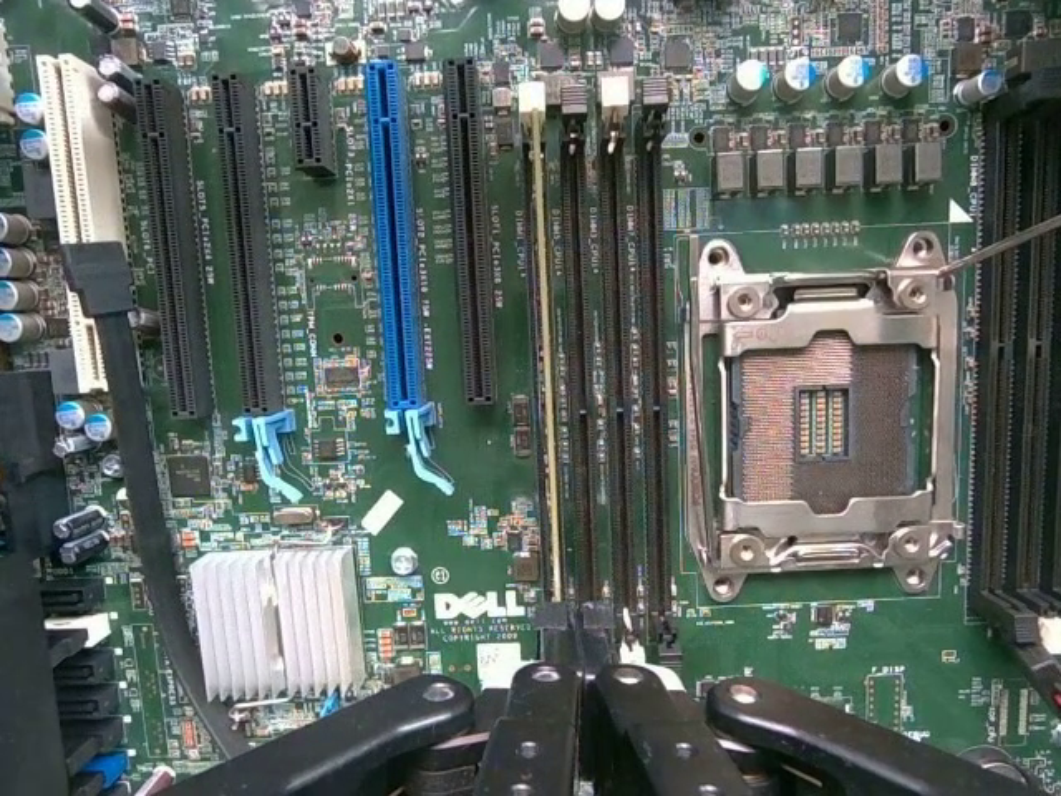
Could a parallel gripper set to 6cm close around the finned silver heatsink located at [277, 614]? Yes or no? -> Yes.
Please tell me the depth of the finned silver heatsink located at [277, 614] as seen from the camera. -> It's about 19cm away.
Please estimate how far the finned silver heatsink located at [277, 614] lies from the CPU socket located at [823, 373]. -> That's roughly 17cm.
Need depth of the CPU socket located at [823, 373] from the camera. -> Roughly 18cm.
